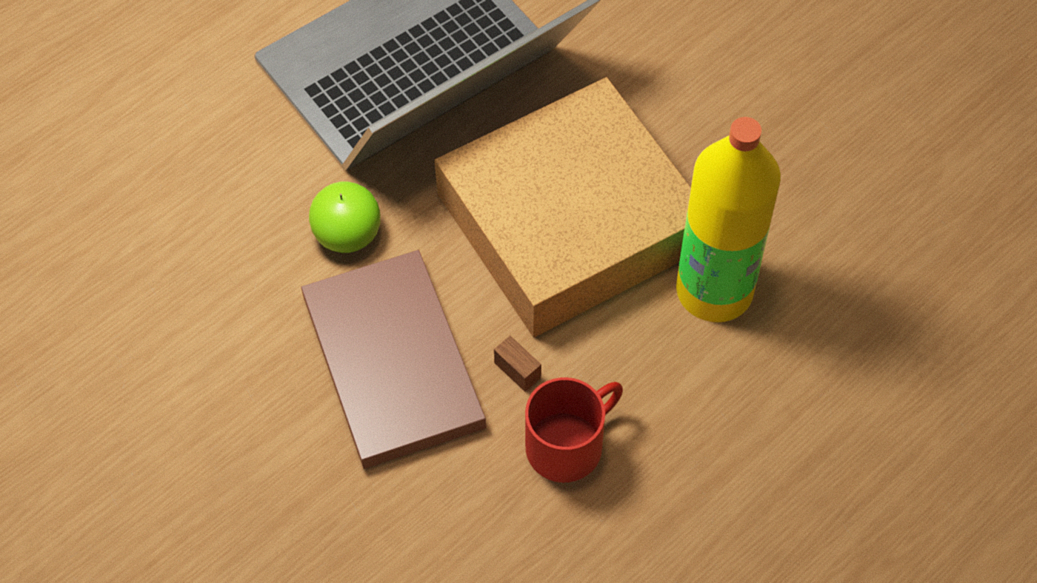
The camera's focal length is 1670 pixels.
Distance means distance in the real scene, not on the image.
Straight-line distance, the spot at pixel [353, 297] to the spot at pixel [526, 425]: 0.27 m.
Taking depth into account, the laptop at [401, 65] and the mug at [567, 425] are 0.52 m apart.
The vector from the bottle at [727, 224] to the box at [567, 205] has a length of 0.23 m.
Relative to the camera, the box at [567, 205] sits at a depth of 1.86 m.
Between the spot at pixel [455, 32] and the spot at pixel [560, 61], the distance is 0.13 m.
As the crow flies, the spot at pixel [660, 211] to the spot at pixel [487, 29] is 0.37 m.
